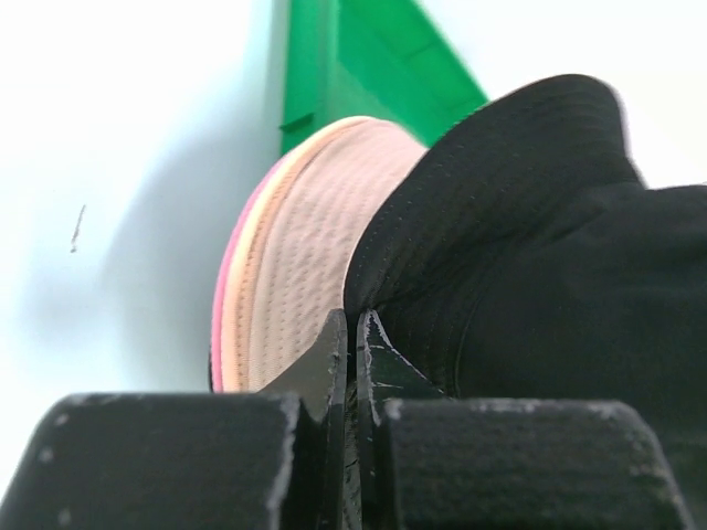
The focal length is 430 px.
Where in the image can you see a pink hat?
(222, 320)

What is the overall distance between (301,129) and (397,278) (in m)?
0.195

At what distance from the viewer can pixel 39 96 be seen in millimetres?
208

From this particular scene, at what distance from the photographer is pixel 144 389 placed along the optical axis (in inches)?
8.79

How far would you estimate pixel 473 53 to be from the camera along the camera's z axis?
1.806 feet

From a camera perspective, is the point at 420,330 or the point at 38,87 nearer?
the point at 420,330

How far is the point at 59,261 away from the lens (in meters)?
0.203

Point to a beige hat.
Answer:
[315,244]

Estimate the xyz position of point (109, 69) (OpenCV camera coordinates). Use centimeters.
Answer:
(-13.4, -10.3, 23.7)

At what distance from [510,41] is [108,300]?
52.7 cm

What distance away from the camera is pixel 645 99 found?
600 mm

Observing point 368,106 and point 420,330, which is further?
point 368,106

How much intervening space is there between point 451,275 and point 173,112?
0.203 m

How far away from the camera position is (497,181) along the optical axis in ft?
0.539

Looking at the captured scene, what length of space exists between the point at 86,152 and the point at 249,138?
4.46 inches

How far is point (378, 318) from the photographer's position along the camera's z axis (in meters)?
0.138

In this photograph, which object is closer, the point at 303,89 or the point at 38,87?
the point at 38,87

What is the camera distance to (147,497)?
30mm

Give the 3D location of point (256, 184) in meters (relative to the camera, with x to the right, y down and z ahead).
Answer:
(-0.069, -0.052, 0.309)
